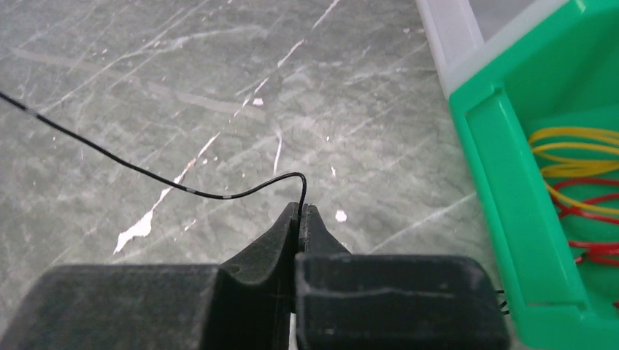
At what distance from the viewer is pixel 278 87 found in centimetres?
24.4

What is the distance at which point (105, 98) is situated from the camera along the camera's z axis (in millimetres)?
297

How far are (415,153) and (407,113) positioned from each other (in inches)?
1.16

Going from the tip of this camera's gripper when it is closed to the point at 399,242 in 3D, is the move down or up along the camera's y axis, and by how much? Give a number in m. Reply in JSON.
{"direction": "down", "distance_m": 0.020}

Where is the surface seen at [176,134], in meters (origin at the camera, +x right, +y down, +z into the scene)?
(-0.112, -0.031, 0.254)

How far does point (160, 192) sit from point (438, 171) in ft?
0.642

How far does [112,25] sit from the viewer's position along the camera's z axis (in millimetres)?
340

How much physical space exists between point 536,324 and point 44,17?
558mm

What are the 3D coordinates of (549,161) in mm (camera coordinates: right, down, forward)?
(125, -6, 168)

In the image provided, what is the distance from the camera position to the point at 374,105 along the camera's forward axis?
0.706ft

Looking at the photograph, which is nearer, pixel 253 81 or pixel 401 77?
pixel 401 77

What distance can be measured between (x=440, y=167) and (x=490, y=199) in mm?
47

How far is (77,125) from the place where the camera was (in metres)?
0.293

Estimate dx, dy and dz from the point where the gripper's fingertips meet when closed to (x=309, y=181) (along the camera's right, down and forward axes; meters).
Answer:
(0.002, -0.014, 0.058)

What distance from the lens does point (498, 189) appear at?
140mm

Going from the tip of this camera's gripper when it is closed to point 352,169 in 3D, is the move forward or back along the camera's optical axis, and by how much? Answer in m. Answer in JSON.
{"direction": "forward", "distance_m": 0.052}

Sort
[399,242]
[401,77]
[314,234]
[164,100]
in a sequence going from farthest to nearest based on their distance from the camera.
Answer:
[164,100] > [401,77] > [399,242] > [314,234]

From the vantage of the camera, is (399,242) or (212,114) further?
(212,114)

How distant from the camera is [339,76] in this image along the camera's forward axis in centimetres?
23.2

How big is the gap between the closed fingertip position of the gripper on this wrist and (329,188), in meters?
0.054

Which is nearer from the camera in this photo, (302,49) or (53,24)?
(302,49)

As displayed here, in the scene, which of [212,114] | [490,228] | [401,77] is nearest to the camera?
[490,228]

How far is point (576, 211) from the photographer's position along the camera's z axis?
5.74 inches

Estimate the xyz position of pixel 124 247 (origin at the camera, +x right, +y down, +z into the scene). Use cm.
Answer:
(-13.8, 5.3, 22.7)

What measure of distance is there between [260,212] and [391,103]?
0.371 ft

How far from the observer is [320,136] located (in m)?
0.217

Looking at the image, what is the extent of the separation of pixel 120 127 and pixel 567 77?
317mm
